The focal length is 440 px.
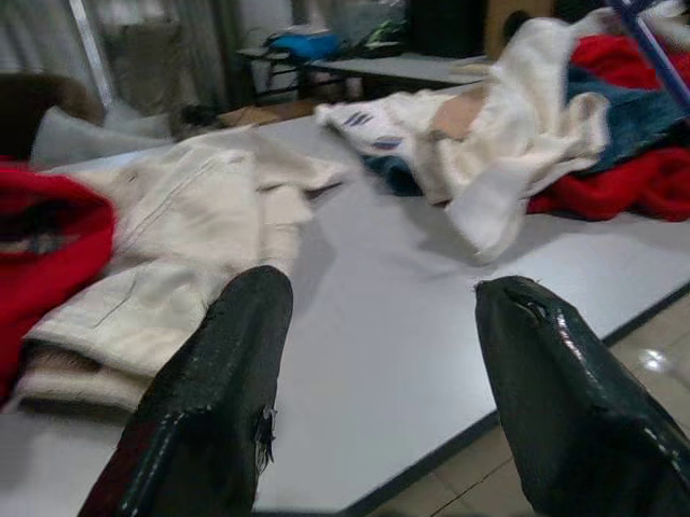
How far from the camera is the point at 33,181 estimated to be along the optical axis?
10.67 inches

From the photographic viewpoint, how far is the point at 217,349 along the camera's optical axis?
69 millimetres

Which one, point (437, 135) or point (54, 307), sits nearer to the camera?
point (54, 307)

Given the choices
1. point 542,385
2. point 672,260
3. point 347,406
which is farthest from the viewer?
point 672,260

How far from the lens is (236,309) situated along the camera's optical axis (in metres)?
0.079

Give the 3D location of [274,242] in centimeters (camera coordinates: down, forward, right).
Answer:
(-1.3, 32.9, -5.6)

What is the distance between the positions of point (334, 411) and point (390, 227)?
222 millimetres

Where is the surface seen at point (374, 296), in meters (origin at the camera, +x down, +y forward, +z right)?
(0.026, 0.321, 0.018)

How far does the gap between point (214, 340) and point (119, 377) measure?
6.78 inches

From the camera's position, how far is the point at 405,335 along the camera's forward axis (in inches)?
11.07

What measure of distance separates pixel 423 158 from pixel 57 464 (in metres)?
0.384

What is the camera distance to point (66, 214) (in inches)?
11.82

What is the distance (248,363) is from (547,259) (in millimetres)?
331

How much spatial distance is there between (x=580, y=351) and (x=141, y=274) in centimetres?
24.3

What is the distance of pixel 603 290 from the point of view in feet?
1.017

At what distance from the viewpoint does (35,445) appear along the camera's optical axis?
8.71 inches

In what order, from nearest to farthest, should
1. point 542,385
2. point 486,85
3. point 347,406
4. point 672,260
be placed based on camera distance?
1. point 542,385
2. point 347,406
3. point 672,260
4. point 486,85

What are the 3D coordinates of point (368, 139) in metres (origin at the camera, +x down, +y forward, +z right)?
(-0.166, 0.601, 0.025)

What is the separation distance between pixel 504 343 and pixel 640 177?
402 millimetres

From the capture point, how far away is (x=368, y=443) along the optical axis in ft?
0.708

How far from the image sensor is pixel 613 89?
0.482 m

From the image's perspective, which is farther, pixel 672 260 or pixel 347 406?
pixel 672 260

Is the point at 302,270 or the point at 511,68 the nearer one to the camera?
the point at 302,270
